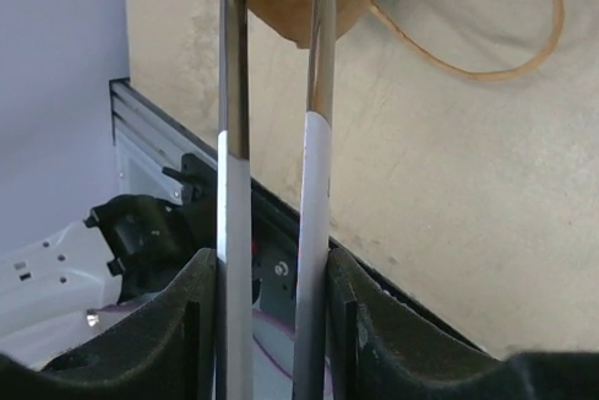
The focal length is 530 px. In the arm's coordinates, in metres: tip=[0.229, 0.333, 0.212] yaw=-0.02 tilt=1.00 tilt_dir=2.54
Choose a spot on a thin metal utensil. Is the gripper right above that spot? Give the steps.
Thin metal utensil: pixel (314, 227)
Spot straight below the gripper: (597, 133)
Error right in the picture ≈ 0.016 m (measured parallel to the ground, though from here the point appears left of the landing spot)
Error up in the picture ≈ 0.015 m (measured parallel to the ground, though from here the point appears below the landing spot)
Picture right, in the arm's axes = (cos(yaw), sin(yaw)) = (cos(-0.02), sin(-0.02)) = (1.000, -0.020)
Picture up, in the arm's axes = (-sin(yaw), cos(yaw)) = (0.020, 1.000)
Move = error right · picture right + error up · picture up = 0.016 · (1.000, -0.020) + 0.015 · (0.020, 1.000) = (0.016, 0.015) m
New position = tip + move = (0.229, 0.333) + (0.016, 0.015) = (0.245, 0.348) m
Distance to move = √(0.016² + 0.015²) = 0.022 m
Lined up (within 0.02 m)? 0.022 ≥ 0.02, so no
